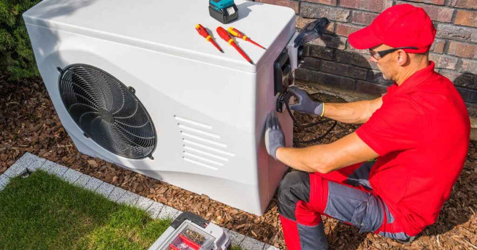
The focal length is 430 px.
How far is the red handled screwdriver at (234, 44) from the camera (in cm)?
186.7
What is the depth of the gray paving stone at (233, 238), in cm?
238.3
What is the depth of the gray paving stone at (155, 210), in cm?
257.0
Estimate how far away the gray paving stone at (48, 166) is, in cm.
288.1
